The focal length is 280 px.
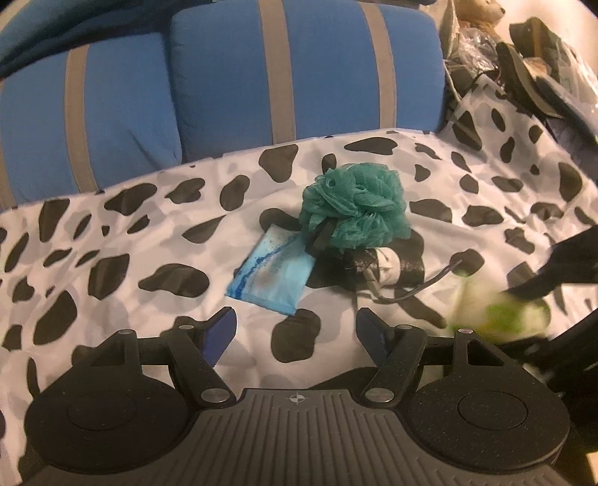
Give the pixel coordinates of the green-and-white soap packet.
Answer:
[501,310]

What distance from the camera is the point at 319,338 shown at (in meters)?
0.250

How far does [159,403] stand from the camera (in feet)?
0.178

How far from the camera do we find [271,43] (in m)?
0.393

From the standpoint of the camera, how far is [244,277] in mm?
300

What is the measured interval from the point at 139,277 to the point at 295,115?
379 mm

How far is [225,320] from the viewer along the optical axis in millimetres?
124

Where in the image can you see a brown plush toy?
(480, 13)

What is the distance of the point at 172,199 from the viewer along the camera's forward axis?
0.401 meters

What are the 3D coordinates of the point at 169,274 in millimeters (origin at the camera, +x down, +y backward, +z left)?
(30, -299, 149)

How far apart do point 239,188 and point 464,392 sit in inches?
16.46

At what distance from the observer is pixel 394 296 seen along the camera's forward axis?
280 millimetres

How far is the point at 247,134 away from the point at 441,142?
42.9cm

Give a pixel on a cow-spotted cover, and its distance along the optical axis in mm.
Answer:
(149, 239), 329 mm

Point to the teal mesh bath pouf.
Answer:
[354, 206]

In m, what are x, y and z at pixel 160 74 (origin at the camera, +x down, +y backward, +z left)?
(-0.318, -0.390, 0.250)

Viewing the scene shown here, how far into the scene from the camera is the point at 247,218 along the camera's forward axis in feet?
1.236

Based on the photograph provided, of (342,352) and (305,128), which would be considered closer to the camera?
(342,352)

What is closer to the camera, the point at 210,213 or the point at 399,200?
the point at 399,200

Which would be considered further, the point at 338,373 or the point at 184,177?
the point at 184,177

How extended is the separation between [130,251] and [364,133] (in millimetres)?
468
